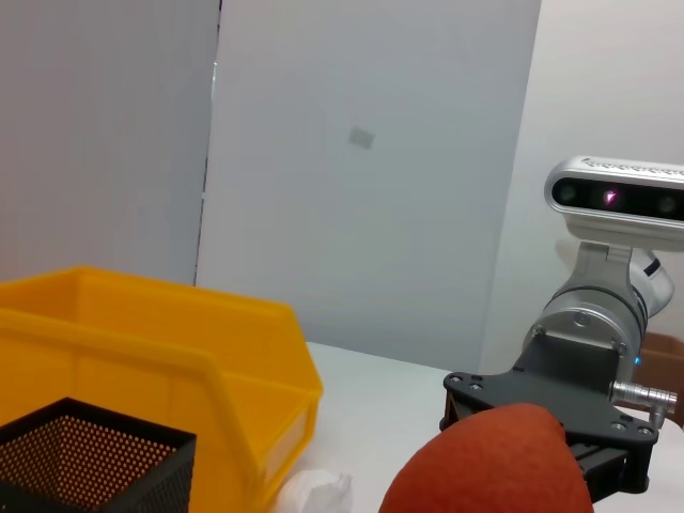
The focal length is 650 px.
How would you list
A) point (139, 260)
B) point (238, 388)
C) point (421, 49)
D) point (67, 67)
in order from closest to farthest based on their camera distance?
point (238, 388)
point (67, 67)
point (139, 260)
point (421, 49)

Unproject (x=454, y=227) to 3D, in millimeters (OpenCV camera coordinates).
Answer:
(161, -44, 877)

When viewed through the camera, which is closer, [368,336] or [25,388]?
[25,388]

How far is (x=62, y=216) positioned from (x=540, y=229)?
0.614 metres

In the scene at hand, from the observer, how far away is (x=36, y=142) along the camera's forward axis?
0.551m

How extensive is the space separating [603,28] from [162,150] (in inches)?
24.61

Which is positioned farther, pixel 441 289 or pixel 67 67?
pixel 441 289

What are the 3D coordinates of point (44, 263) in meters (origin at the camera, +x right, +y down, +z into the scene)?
(-0.259, 0.004, 0.587)

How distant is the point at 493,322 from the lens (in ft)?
3.018

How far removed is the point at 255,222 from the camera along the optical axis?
34.86 inches

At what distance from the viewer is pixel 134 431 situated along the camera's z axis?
0.300 meters

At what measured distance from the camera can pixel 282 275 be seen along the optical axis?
2.943ft

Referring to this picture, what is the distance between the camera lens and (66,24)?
1.846 ft

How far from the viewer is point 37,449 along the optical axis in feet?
0.970

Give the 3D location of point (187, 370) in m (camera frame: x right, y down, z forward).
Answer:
(-0.084, 0.063, 0.372)

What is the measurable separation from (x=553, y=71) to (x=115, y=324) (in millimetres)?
708

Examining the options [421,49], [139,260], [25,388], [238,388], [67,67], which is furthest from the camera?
[421,49]

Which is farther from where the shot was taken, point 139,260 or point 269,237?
point 269,237

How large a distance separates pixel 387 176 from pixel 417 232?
8.5 centimetres

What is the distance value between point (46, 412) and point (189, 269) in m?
0.590

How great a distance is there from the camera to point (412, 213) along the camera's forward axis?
2.872 feet

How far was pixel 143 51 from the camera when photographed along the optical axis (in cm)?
68.5

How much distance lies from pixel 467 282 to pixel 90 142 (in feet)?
1.681
